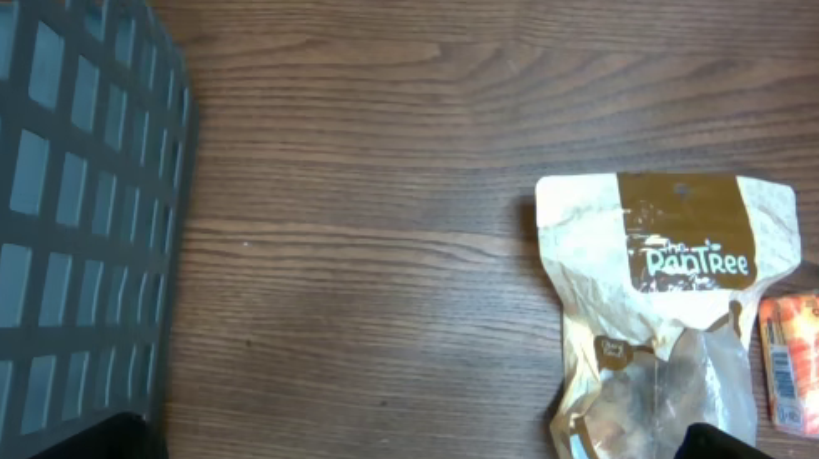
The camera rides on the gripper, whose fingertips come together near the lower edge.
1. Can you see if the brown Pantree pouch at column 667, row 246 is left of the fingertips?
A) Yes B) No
B) No
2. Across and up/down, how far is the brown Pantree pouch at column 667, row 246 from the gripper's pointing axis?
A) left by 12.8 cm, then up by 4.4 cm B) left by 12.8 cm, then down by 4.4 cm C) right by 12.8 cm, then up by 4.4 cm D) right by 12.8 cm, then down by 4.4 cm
D) right by 12.8 cm, then down by 4.4 cm
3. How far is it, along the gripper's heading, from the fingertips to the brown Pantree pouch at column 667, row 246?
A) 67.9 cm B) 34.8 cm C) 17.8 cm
C) 17.8 cm
